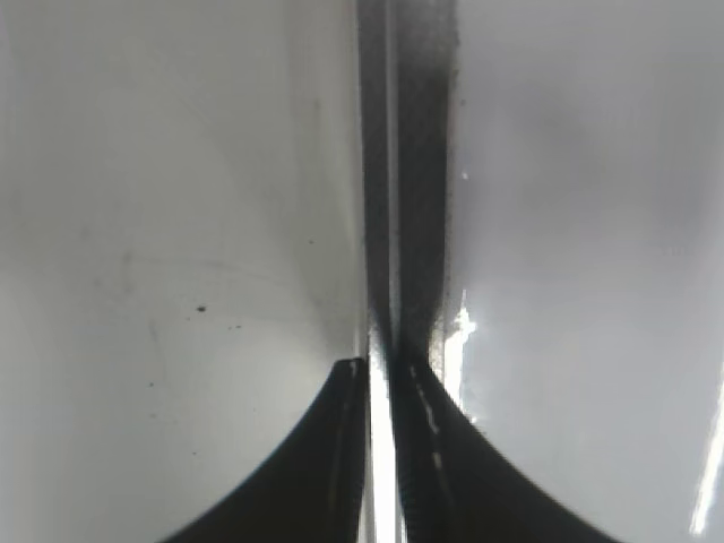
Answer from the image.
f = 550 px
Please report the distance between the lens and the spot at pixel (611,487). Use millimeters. approx. 134 mm
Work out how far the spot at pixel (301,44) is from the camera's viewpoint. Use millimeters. approx. 95 mm
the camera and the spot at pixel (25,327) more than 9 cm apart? yes
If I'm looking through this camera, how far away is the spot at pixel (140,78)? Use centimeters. approx. 9.9 cm
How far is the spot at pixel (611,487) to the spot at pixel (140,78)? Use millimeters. approx. 136 mm
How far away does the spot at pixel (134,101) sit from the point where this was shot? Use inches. approx. 4.0 in
